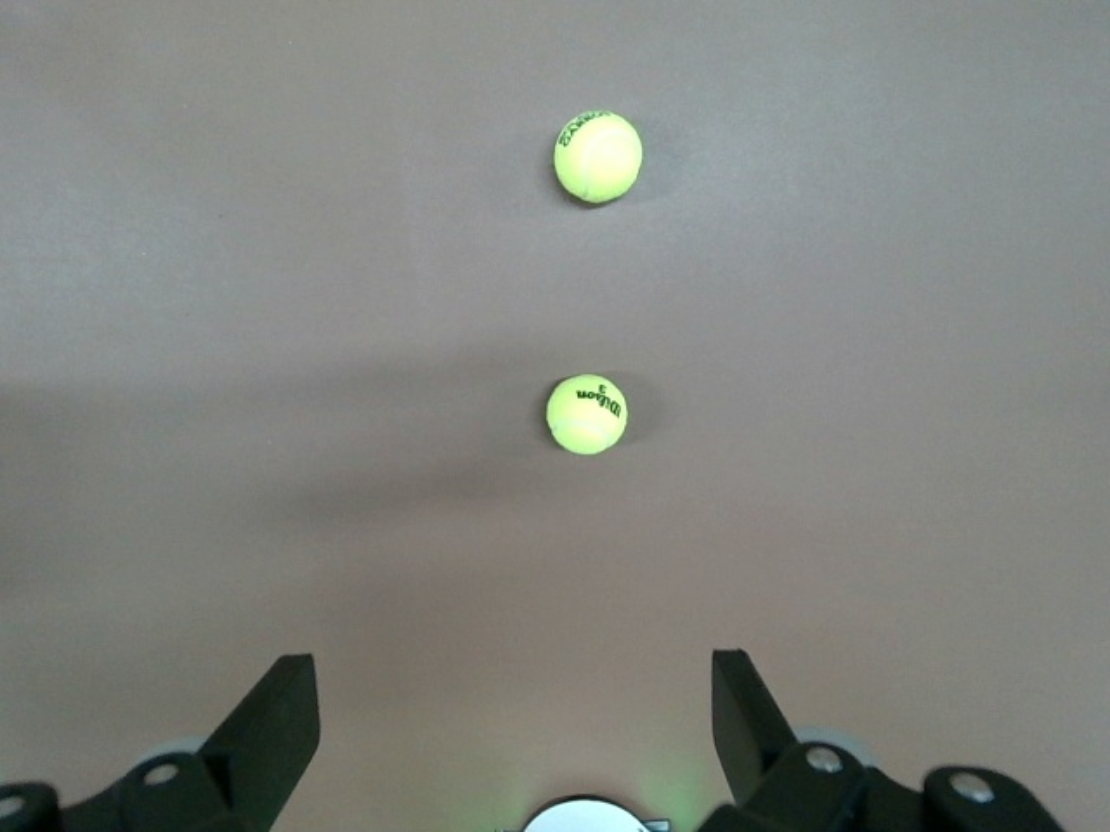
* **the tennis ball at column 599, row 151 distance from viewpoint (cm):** 49.9
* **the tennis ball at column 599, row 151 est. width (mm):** 66
